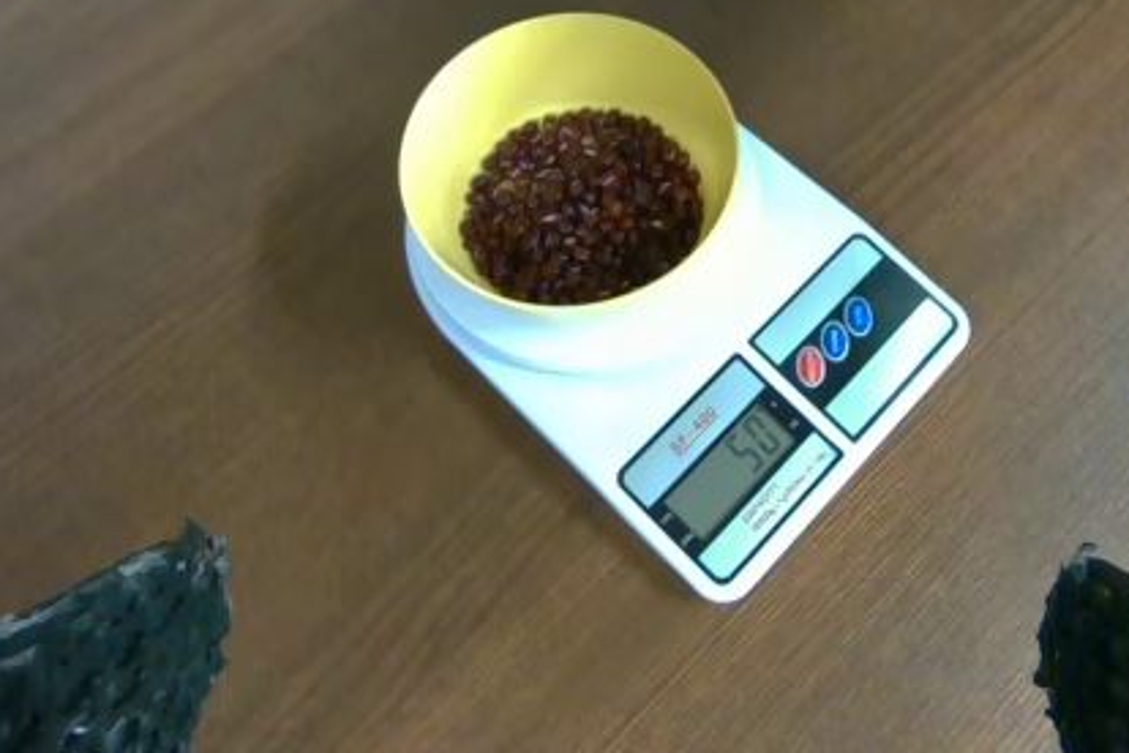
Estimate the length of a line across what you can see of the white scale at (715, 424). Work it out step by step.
Actual size ≈ 15.1 cm
Edge pixels: (549, 439), (809, 178)
Size in the image = sqrt((809 - 549)^2 + (439 - 178)^2) = 368 px
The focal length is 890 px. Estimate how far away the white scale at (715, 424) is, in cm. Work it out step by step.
Depth = focal length * actual size / size in the image = 890 * 15.1 / 368 = 36.5 cm
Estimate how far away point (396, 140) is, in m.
0.41
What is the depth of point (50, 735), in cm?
6.9
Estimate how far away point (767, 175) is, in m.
0.37
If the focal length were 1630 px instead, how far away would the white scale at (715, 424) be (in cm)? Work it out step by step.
Depth = focal length * actual size / size in the image = 1630 * 15.1 / 368 = 66.9 cm
